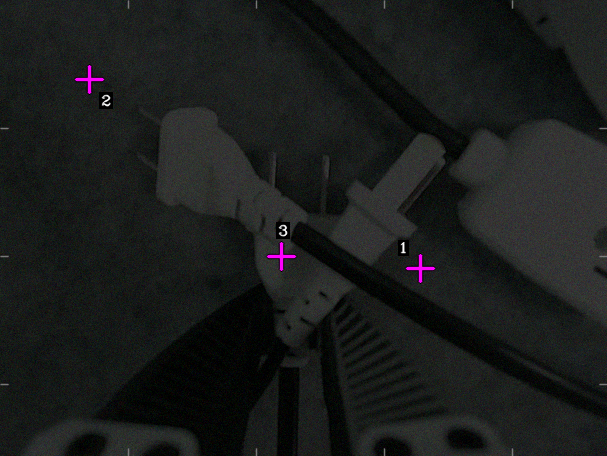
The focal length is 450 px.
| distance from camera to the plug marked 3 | 10.8 cm |
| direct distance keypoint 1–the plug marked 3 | 3.6 cm |
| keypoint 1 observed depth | 11.6 cm |
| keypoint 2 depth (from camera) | 12.3 cm |
